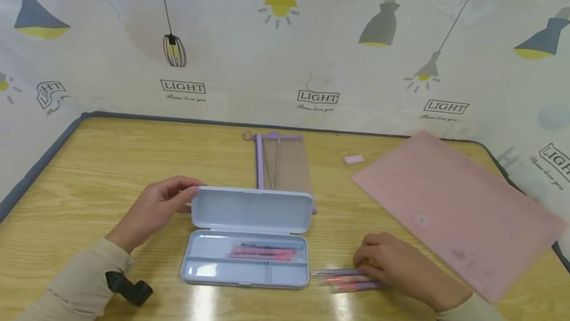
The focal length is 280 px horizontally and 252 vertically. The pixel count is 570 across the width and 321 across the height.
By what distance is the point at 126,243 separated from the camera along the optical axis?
365 mm

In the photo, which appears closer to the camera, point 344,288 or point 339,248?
point 344,288

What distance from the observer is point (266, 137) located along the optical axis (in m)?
0.657

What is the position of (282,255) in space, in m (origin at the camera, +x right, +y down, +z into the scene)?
(-0.005, 0.176, 0.474)

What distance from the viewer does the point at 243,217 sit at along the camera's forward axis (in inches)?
18.74

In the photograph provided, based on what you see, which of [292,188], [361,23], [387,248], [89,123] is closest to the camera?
[387,248]

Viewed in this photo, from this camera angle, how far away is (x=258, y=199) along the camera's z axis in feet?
1.508

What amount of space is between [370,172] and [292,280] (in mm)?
303

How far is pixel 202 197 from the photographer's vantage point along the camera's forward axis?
45.4 centimetres

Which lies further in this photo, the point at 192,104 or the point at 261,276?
the point at 192,104

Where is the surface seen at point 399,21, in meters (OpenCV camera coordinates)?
(0.203, -0.274, 0.485)

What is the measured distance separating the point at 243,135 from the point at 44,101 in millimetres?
395

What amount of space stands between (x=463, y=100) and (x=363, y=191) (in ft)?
1.051

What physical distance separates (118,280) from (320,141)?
0.486 m

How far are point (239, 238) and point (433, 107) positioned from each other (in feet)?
1.714

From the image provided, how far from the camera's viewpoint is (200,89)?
0.588 meters

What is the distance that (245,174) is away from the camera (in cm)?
58.2

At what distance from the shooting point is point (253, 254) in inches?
18.52

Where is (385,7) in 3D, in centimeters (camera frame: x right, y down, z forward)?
(17.1, -28.9, 46.4)

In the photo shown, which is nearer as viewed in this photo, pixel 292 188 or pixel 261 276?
pixel 261 276

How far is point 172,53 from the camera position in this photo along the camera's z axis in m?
0.513

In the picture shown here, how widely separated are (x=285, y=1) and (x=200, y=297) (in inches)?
20.96

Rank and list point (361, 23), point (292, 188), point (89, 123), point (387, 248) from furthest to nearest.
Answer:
point (89, 123), point (292, 188), point (361, 23), point (387, 248)
